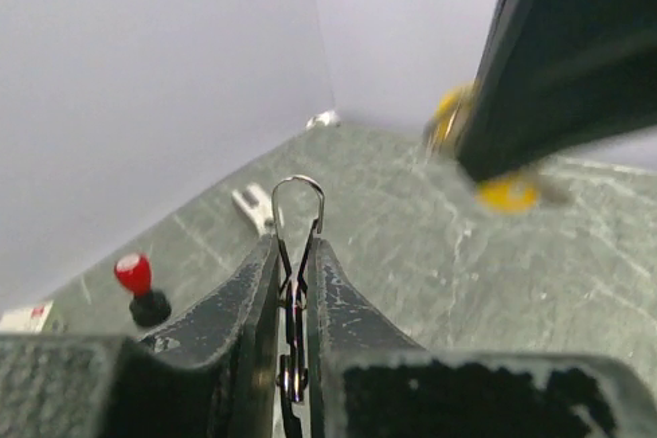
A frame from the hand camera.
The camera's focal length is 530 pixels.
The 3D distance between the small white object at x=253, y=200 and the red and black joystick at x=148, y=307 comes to 0.200 metres.
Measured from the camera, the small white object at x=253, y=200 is 0.687 metres away.
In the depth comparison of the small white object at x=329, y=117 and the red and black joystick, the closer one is the red and black joystick.
